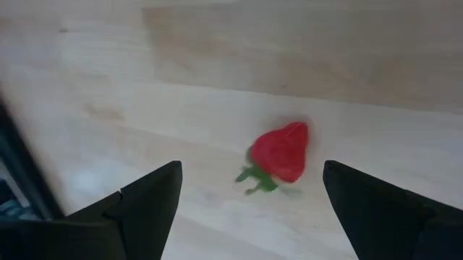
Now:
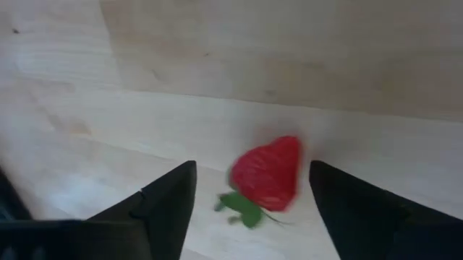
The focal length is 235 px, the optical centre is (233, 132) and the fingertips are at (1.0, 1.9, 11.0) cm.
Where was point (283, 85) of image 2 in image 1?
[294, 81]
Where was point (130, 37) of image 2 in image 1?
[166, 37]
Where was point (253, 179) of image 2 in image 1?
[269, 155]
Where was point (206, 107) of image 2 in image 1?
[228, 97]
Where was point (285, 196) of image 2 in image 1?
[296, 168]
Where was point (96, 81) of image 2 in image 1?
[132, 74]
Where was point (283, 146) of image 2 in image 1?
[294, 130]
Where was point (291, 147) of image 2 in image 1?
[300, 131]
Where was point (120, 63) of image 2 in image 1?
[155, 59]
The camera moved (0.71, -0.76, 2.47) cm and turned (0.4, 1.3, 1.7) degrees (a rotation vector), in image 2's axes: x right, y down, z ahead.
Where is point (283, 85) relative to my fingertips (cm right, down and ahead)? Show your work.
Same point in image 1: (294, 81)
Lens distortion: small
Without the rotation = (294, 81) rotated by (-0.4, -1.3, -1.7) degrees = (287, 81)
Disparity in x = 287 - 283 = 4 px, too small to triangulate
Depth by eye ≈ 10.0 cm
Right of the camera = (x - centre x) · depth / focal length = (283 - 233) · 10.0 / 235 = 2.1 cm
Down from the camera = (y - centre y) · depth / focal length = (85 - 132) · 10.0 / 235 = -2.0 cm
Offset = (right, down, depth) - fingertips = (2.1, -2.0, 10.0) - (1.0, 1.9, 11.0) = (1.1, -3.9, -1.0) cm
Is that point where the fingertips would close? no
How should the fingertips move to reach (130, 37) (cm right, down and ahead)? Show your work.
Same point in image 1: (166, 37)
Lens distortion: small
Without the rotation = (166, 37) rotated by (-0.4, -1.3, -1.7) degrees = (158, 40)
Disparity in x = 158 - 130 = 28 px
Pixels from centre = 158 - 233 = -75 px
Depth = (focal length · move right - pixels from centre · move ahead) / disparity = (235 · 0.71 - (-75) · 2.47) / 28 = (166.85 - (-185.25)) / 28 = 352.1 / 28 = 12.6 cm
Right of the camera = (x - centre x) · depth / focal length = (130 - 233) · 12.6 / 235 = -5.5 cm
Down from the camera = (y - centre y) · depth / focal length = (37 - 132) · 12.6 / 235 = -5.1 cm
Offset = (right, down, depth) - fingertips = (-5.5, -5.1, 12.6) - (1.0, 1.9, 11.0) = (-6.5, -7.0, 1.6) cm
Is that point where the fingertips would close? no
